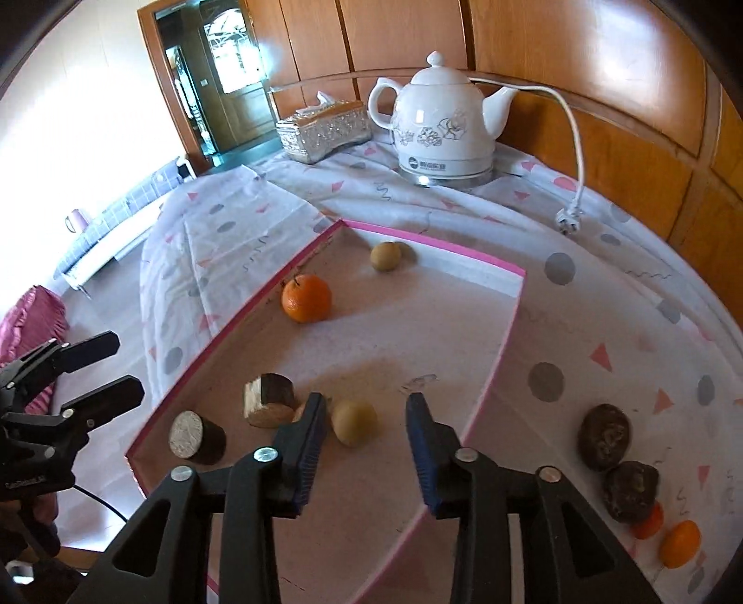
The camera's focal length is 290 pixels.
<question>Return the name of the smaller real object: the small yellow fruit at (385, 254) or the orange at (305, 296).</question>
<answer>small yellow fruit</answer>
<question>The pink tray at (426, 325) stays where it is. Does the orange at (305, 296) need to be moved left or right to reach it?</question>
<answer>right</answer>
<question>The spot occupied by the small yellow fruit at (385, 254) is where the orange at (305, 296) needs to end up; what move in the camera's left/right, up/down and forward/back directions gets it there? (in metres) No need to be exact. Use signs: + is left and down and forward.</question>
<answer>(-0.06, -0.04, 0.04)</answer>
